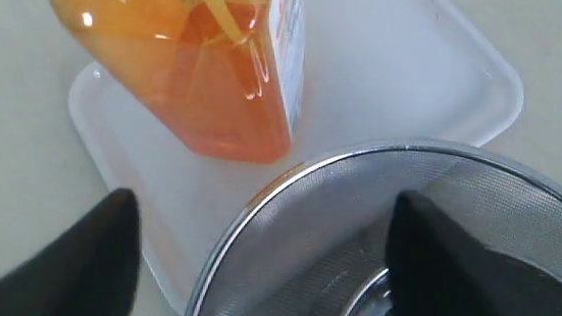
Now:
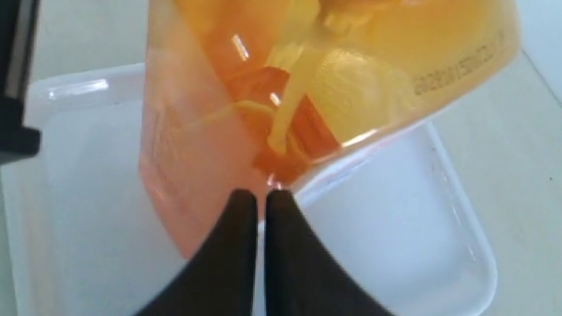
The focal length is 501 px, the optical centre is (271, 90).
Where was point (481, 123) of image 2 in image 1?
out of view
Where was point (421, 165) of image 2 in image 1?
[426, 16]
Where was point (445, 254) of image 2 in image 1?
[467, 83]
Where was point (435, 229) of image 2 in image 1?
[452, 66]
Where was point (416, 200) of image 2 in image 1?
[429, 47]
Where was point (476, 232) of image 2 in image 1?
[494, 54]
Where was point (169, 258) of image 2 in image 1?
[230, 162]
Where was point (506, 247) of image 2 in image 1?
[529, 57]
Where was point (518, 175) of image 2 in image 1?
out of view
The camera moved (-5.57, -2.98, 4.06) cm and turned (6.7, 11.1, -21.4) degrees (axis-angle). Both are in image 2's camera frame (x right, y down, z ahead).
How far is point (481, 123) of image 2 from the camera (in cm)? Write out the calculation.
In image 1: out of view, so can't triangulate
Depth ≈ 36.4 cm
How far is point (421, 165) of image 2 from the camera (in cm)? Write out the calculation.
In image 1: (426, 16)
Lens distortion: small
Without the rotation = (426, 16) rotated by (-6.7, -11.1, 21.4) degrees = (331, 117)
Parallax in x = 331 − 421 = -90 px
Pixels from centre = 331 − 271 = 60 px
Depth = (focal length × move right − pixels from centre × move ahead) ÷ parallax = (501 × (-5.57) − 60 × 4.06) ÷ (-90) = (-2790.57 − 243.6) ÷ (-90) = -3034.17 ÷ (-90) = 33.7 cm
